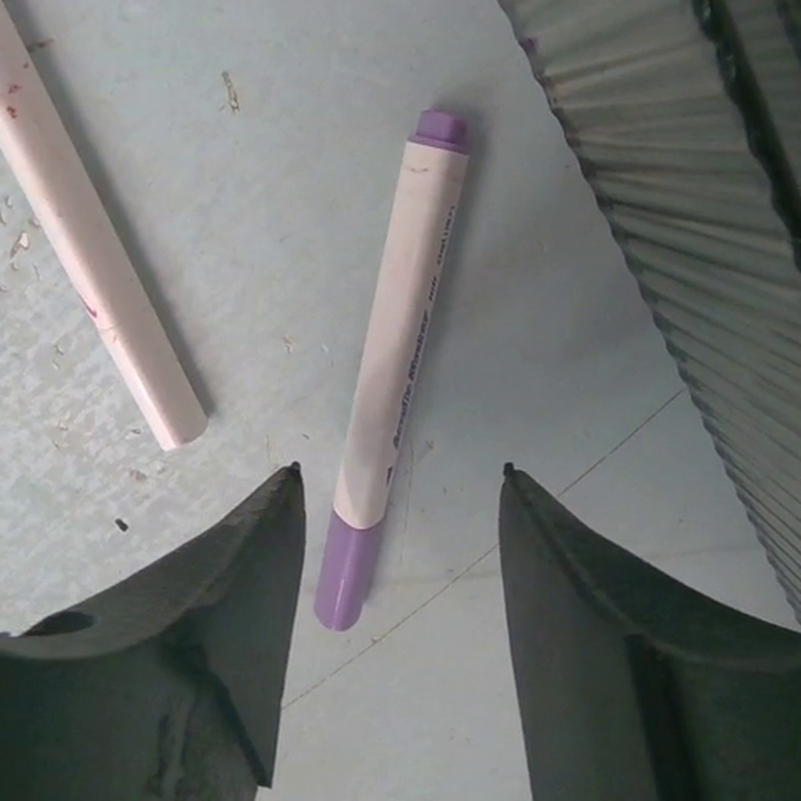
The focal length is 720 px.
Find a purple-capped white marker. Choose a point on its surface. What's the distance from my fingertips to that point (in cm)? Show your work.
Where the fingertips would meet: pixel (400, 482), depth ≈ 14.9 cm
Purple-capped white marker: pixel (387, 397), depth ≈ 16.7 cm
Ahead = object depth − fingertip depth = 16.7 − 14.9 = 1.8 cm
Right of the fingertips ≈ -0.3 cm
Down from the fingertips ≈ -1.7 cm
Total distance = √(ahead² + right² + down²) = √(1.8² + (-0.3)² + (-1.7)²) = 2.5 cm
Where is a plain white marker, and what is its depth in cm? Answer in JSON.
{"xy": [65, 214], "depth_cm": 14.5}
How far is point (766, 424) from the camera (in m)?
0.081
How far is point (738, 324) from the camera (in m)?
0.074
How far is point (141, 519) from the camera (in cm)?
17.6
